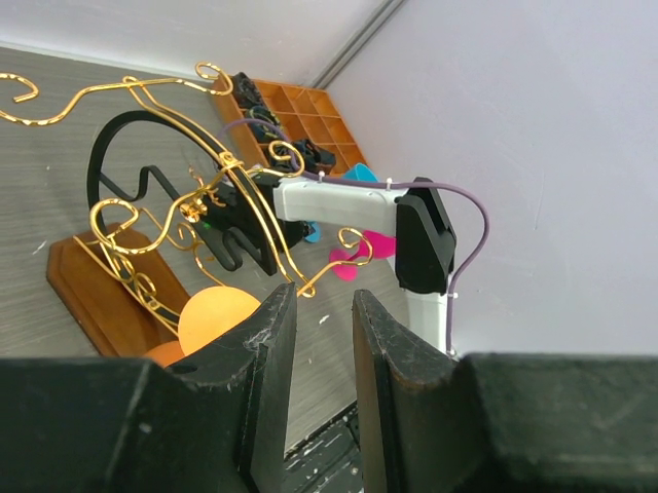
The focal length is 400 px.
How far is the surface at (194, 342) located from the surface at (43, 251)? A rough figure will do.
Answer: Roughly 0.35 meters.
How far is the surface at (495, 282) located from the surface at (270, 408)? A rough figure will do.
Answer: Roughly 0.88 meters.
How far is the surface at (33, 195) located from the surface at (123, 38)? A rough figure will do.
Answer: Roughly 0.35 meters.
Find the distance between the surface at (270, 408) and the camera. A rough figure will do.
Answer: Roughly 0.08 meters.
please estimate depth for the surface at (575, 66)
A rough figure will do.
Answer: Roughly 0.72 meters.
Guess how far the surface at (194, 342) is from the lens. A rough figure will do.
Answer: Roughly 0.27 meters.
